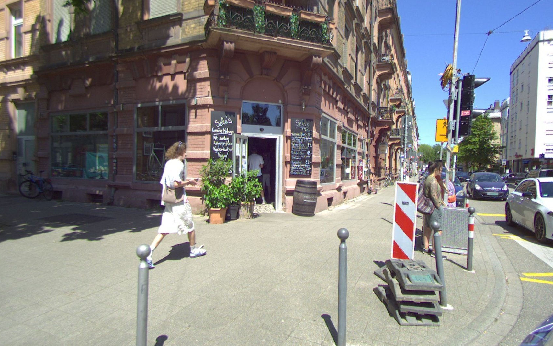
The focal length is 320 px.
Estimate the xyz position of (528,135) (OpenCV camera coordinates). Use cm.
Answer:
(3545, -511, 4458)

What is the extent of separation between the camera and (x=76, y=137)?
10795 mm

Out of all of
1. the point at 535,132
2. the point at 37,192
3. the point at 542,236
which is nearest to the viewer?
the point at 542,236

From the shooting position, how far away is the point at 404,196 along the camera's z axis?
426cm

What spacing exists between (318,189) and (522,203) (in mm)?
5423

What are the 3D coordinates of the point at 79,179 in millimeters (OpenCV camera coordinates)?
(-6489, 222, 10724)

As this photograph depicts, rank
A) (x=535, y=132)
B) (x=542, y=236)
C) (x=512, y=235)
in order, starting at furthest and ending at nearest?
1. (x=535, y=132)
2. (x=512, y=235)
3. (x=542, y=236)

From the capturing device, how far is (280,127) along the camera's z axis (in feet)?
30.1

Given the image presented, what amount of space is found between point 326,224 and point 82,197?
8238mm

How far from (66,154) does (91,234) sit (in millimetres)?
6115

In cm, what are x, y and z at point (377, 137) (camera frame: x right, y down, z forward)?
(706, -238, 2229)

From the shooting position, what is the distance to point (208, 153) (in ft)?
27.7

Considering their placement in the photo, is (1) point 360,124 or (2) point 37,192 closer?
(2) point 37,192

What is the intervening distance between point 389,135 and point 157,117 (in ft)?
77.4

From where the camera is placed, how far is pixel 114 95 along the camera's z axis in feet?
32.0

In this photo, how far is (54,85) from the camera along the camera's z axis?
11164mm

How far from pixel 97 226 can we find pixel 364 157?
15130mm

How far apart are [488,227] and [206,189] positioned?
7844 mm

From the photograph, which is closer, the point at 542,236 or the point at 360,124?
the point at 542,236

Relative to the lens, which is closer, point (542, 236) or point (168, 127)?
point (542, 236)

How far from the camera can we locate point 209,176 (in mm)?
8235

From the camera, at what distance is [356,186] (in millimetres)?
16386

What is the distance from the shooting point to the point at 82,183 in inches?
418
